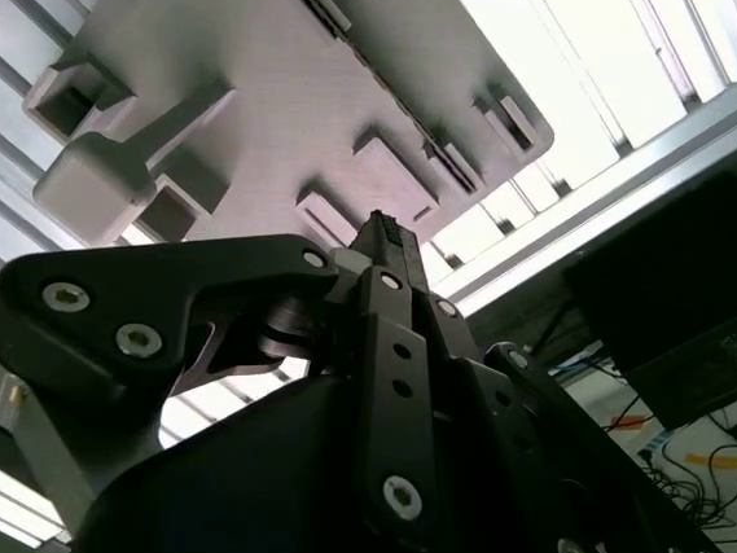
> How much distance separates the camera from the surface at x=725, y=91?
28.1 cm
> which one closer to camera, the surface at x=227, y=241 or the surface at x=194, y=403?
the surface at x=227, y=241
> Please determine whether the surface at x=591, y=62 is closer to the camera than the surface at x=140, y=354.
no
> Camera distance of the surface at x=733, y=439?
142.9 cm
